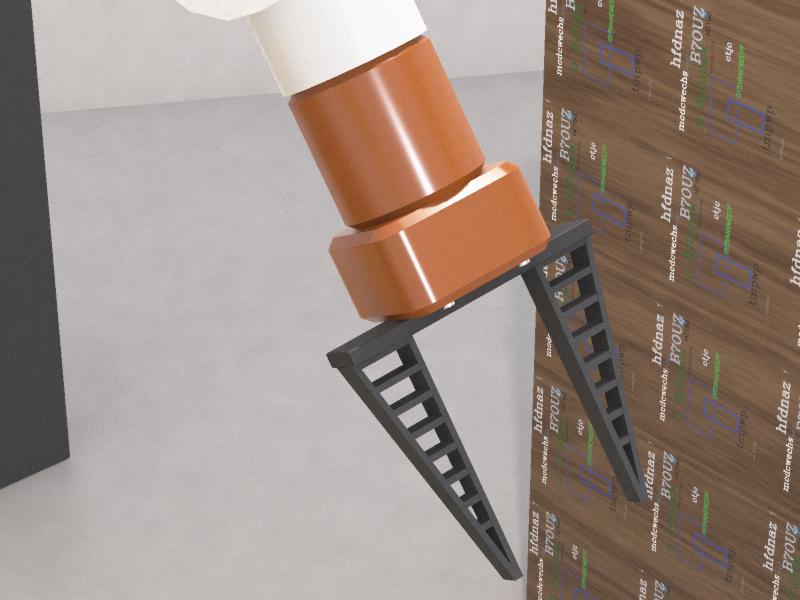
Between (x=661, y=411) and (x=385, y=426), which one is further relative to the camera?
(x=661, y=411)

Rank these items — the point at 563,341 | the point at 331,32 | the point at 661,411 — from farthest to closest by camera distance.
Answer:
1. the point at 661,411
2. the point at 563,341
3. the point at 331,32

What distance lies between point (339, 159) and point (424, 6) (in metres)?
2.998

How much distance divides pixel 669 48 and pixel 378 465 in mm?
937

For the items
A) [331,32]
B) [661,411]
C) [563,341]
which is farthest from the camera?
[661,411]

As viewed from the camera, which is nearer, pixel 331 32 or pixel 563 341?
pixel 331 32

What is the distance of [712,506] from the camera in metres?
2.314

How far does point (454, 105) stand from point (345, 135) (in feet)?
0.138

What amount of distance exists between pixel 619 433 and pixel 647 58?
4.297 ft

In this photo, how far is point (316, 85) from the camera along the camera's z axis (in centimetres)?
83.5

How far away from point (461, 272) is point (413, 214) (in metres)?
0.027

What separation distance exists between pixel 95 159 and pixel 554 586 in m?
1.350

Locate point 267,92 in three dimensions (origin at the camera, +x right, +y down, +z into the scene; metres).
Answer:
(-0.212, -0.332, 3.829)

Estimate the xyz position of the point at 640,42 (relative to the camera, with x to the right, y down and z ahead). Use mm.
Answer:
(218, -234, 2168)

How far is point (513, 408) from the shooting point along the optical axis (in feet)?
9.973

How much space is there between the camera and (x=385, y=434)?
9.807ft

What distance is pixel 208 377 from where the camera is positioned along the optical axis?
3103mm

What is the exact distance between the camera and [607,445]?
891mm

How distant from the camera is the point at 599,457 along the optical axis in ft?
7.947

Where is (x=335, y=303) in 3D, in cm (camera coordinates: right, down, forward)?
(-8.8, 0.5, 326.5)

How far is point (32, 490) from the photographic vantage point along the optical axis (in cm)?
288.5

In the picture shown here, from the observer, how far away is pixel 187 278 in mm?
3324
